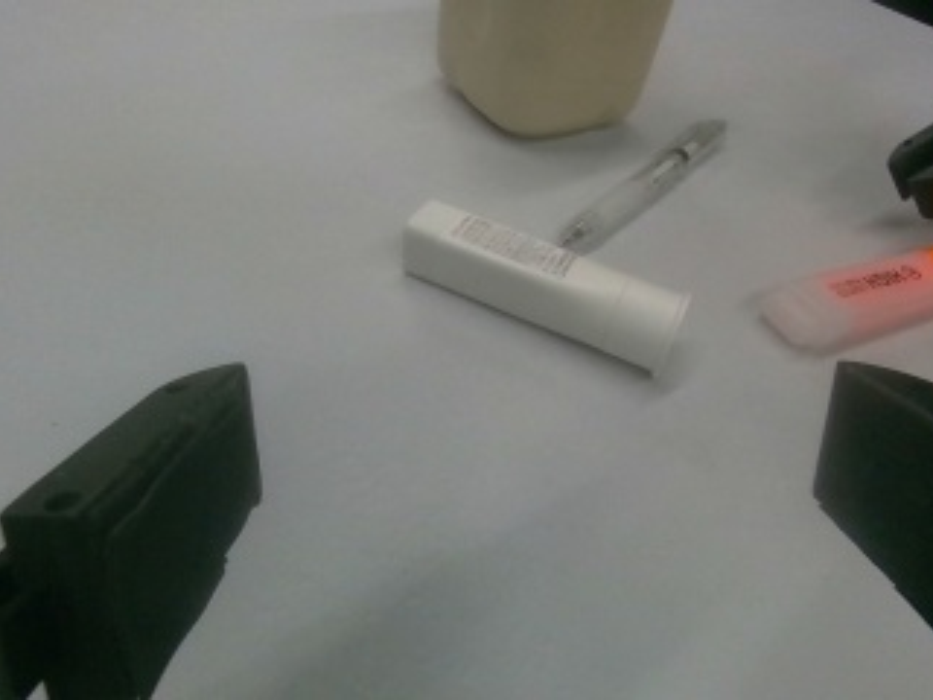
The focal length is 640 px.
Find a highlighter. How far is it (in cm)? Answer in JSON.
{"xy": [893, 293], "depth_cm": 22.1}
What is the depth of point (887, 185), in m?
0.31
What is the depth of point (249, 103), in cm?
27.0
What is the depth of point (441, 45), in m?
0.29
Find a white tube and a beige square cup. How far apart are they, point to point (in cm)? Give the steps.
White tube: pixel (540, 281), depth ~ 18.7 cm
Beige square cup: pixel (552, 56), depth ~ 25.0 cm
Difference across the image ~ 9.7 cm
Depth difference = 25.0 - 18.7 = 6.3 cm
Distance = sqrt(difference across the image**2 + depth difference**2) = sqrt(9.7**2 + 6.3**2) = 11.6 cm
